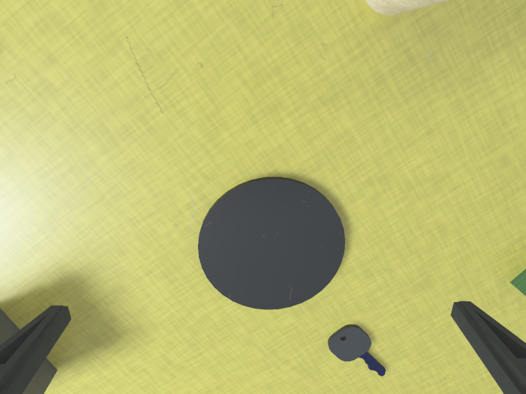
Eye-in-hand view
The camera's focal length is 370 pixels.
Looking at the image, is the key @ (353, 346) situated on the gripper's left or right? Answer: Right.
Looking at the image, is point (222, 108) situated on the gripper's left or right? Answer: Left.
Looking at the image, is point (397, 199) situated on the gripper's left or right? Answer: Right.
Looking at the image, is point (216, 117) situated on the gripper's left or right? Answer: Left.
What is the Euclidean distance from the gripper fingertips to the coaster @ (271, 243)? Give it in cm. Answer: Approximately 10.8 cm.
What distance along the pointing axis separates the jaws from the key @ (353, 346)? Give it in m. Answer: Approximately 0.101 m.
